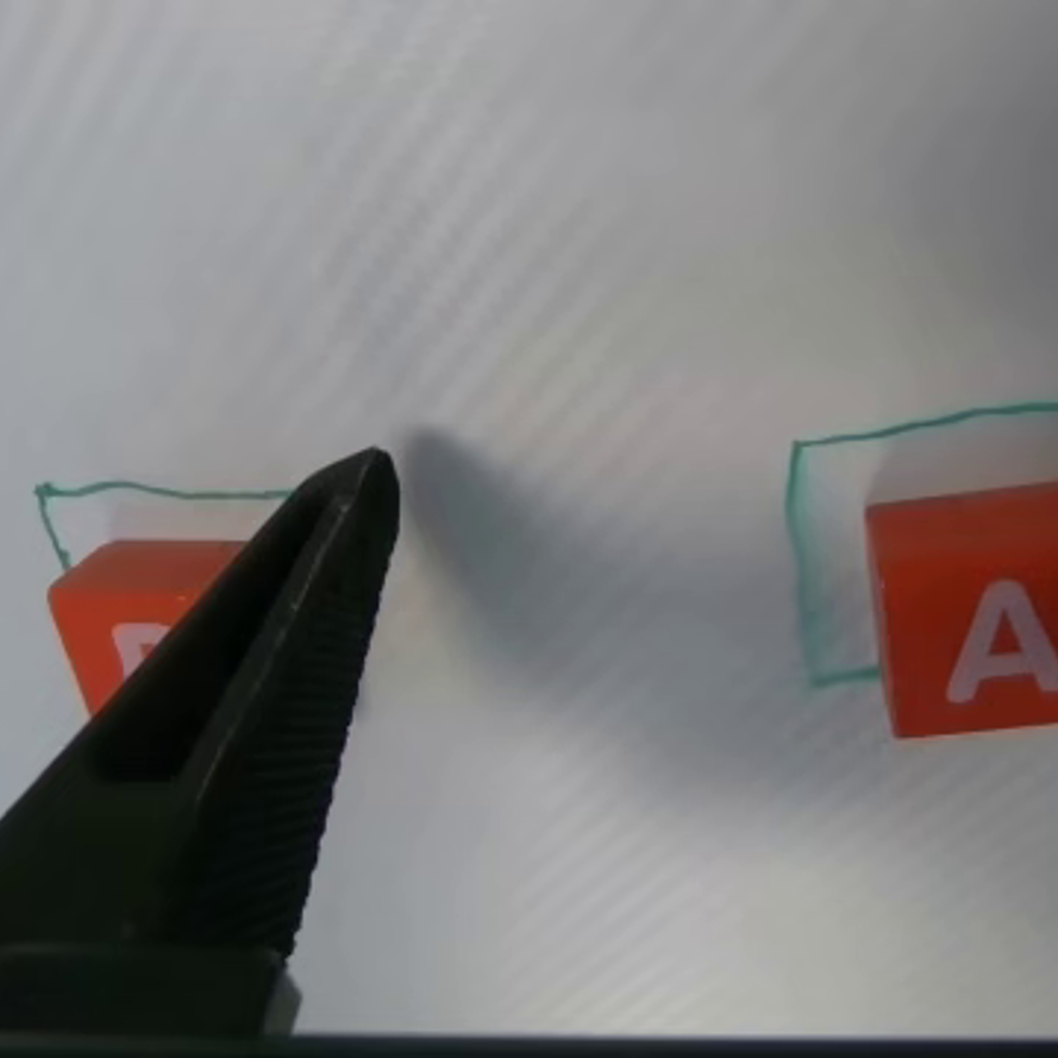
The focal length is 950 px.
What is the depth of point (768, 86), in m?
0.109
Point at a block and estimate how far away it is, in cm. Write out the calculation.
Location: (997, 574)
Edge pixels: (988, 492), (1012, 726)
Size in pixels = sqrt((1012 - 988)^2 + (726 - 492)^2) = 235 px
True size ≈ 3.1 cm
Depth = focal length * true size / size in pixels = 950 * 3.1 / 235 = 12.5 cm
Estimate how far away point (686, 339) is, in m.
0.122
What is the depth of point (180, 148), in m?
0.116
